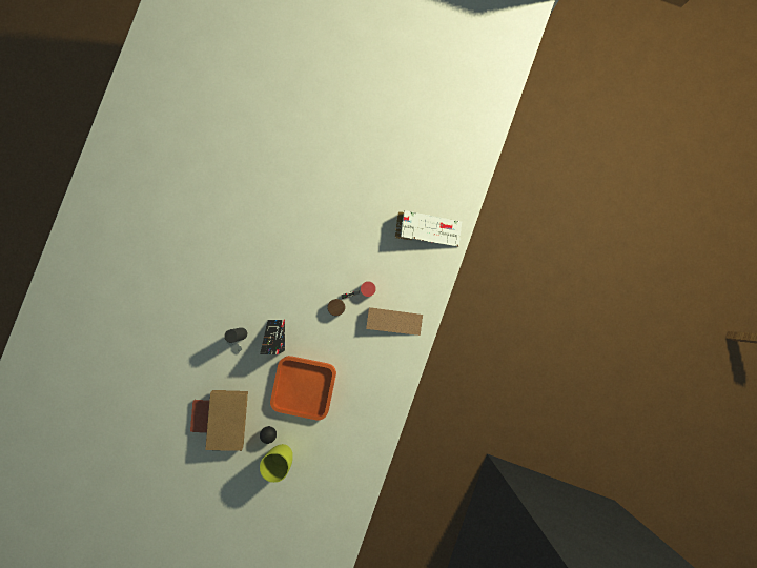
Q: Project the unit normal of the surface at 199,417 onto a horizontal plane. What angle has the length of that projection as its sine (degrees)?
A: 0
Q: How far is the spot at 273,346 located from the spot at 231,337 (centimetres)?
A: 9.6
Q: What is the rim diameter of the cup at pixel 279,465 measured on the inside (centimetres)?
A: 6.1
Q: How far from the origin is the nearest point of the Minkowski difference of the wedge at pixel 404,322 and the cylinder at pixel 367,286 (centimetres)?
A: 2.6
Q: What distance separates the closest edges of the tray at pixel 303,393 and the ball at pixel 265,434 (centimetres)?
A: 3.8
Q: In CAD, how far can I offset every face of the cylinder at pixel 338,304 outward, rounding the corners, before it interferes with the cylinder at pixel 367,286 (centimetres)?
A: 5.0
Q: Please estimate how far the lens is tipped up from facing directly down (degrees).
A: 2
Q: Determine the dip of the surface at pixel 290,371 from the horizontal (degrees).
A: 0
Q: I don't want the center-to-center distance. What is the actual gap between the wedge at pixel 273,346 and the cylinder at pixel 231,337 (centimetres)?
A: 4.9
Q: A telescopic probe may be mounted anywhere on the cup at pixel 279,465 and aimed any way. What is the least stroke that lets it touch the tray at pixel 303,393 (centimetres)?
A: 7.3
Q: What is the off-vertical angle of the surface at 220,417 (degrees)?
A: 81
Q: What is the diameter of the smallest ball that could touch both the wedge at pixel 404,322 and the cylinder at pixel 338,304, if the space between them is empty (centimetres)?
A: 5.8
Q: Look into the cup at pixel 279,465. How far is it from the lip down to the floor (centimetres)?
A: 8.2
